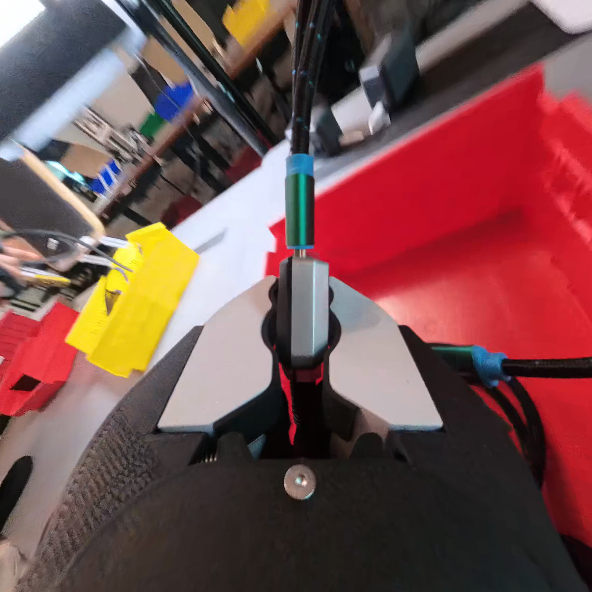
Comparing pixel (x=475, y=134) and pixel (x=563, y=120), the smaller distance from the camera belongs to pixel (x=563, y=120).
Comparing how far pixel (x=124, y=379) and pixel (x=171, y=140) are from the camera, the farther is pixel (x=171, y=140).
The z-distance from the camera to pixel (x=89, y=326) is 62.7 cm.
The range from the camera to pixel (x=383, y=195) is 22.6 cm.
